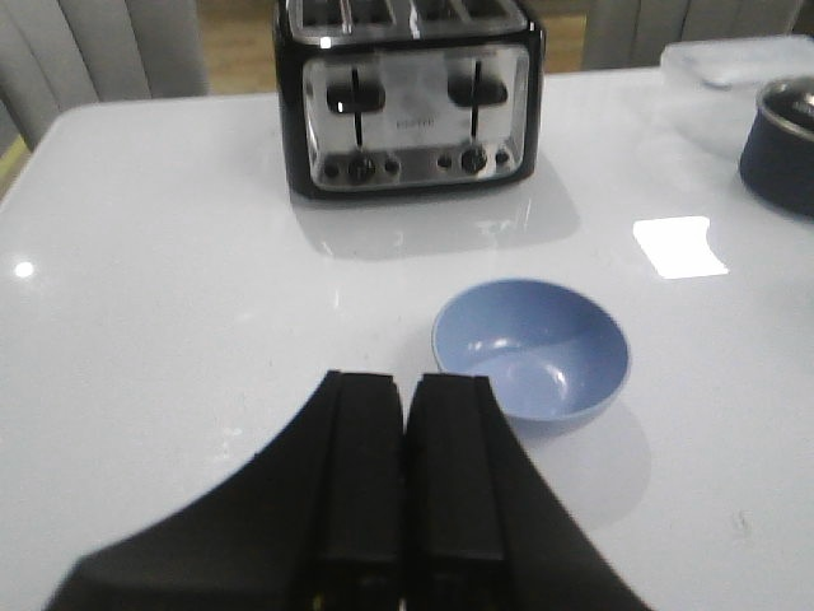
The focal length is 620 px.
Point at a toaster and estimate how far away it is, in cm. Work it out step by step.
Location: (408, 94)
Edges: (280, 99), (539, 99)
Apparent size = 539 − 280 = 259 px
Real size ≈ 24.7 cm
Depth = focal length × real size / apparent size = 620 × 24.7 / 259 = 59.1 cm
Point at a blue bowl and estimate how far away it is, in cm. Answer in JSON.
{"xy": [552, 355], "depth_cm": 48.1}
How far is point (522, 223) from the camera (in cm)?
62.5
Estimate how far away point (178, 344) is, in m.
0.51
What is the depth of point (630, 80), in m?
0.88
